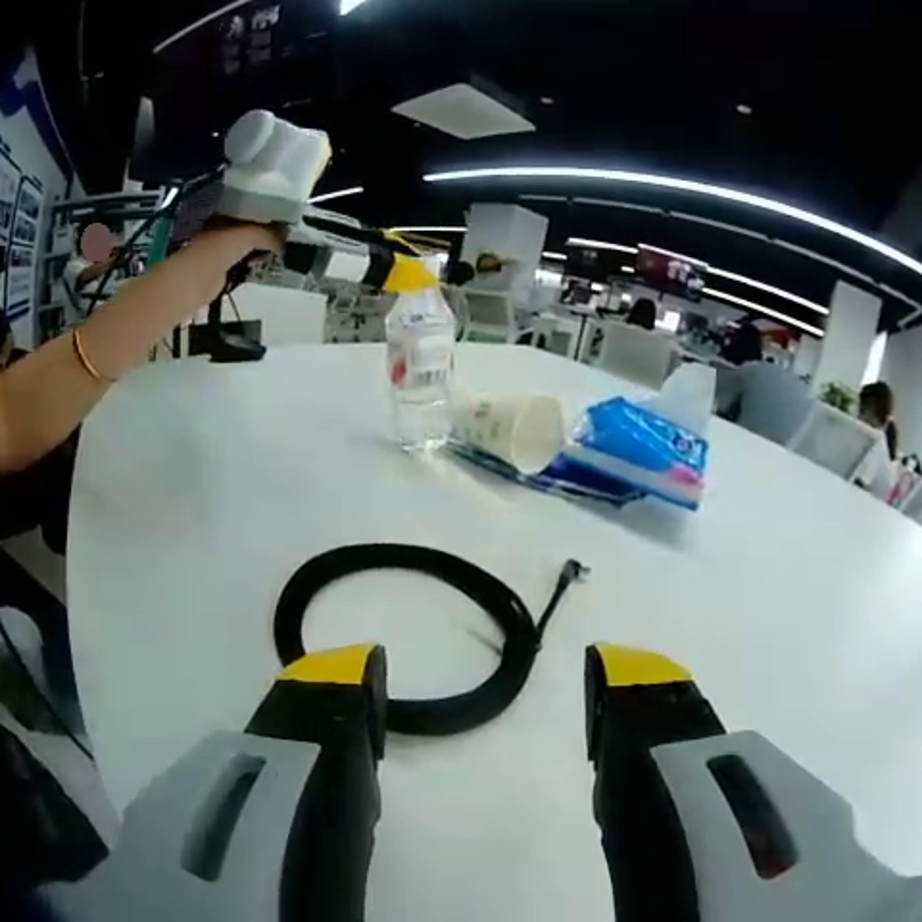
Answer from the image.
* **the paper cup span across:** 5.8 cm
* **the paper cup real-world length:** 10.2 cm
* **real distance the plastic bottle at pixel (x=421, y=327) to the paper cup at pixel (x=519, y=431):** 12.2 cm
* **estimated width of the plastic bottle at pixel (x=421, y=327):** 5.4 cm
